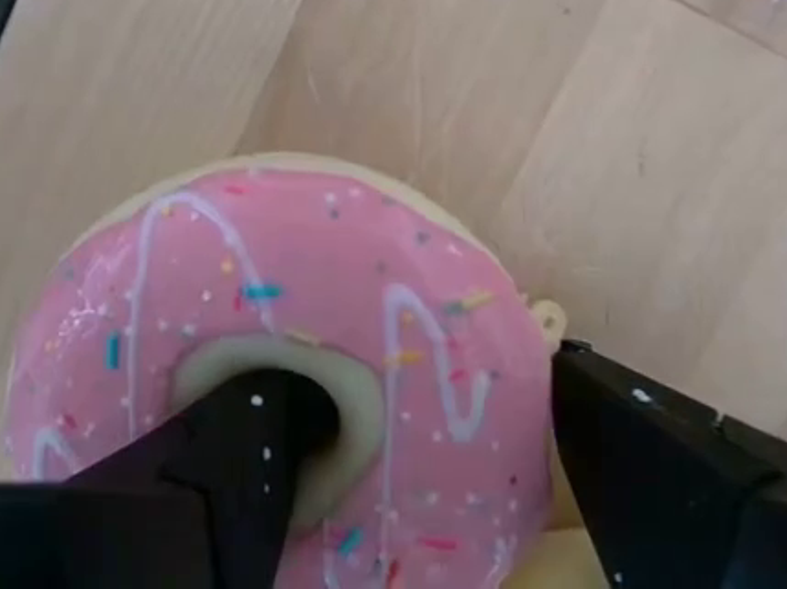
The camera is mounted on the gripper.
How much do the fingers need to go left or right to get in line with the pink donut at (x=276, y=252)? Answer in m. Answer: 0.023m to the left
